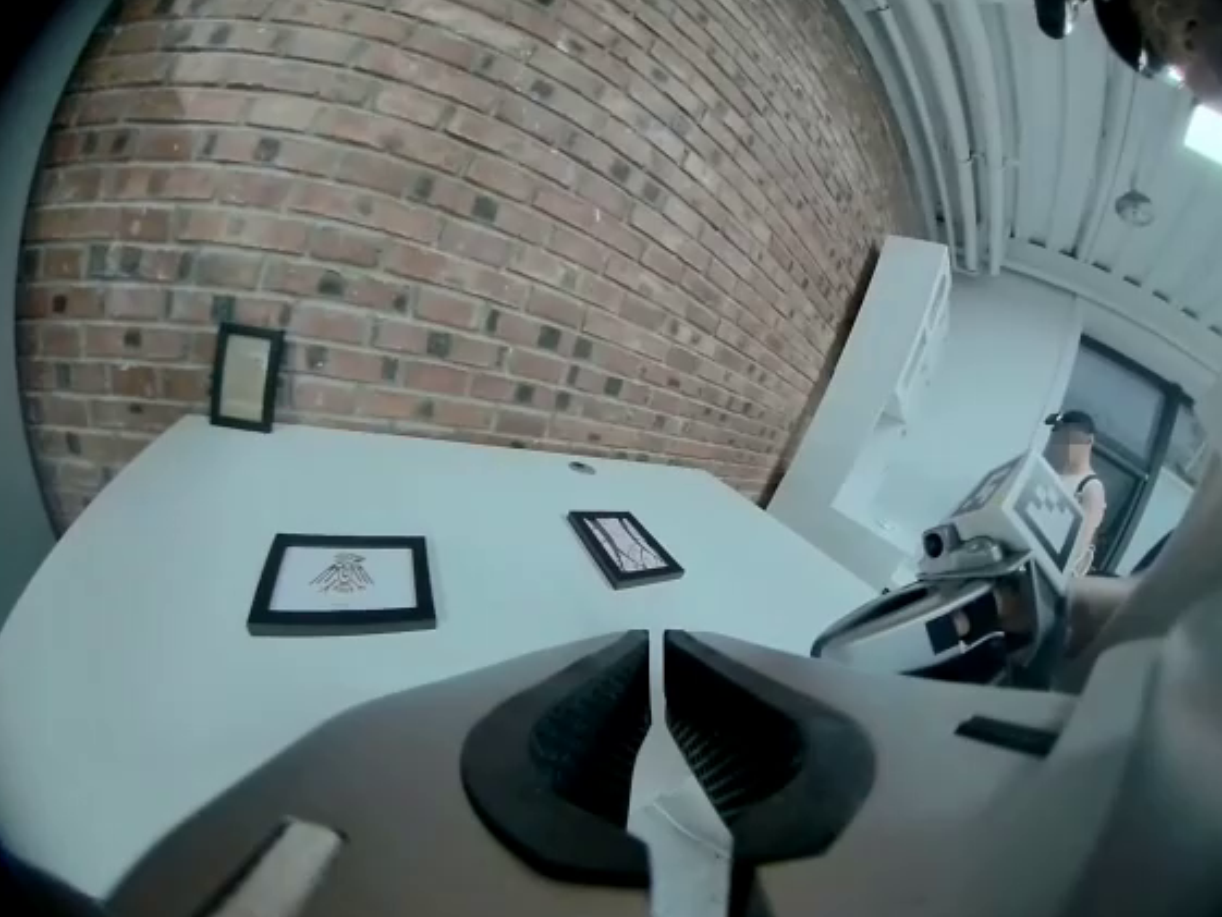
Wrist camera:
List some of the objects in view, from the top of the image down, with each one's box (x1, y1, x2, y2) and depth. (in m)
white cabinet: [769, 237, 952, 586]; 1.051 m
black picture frame: [566, 512, 684, 590]; 0.460 m

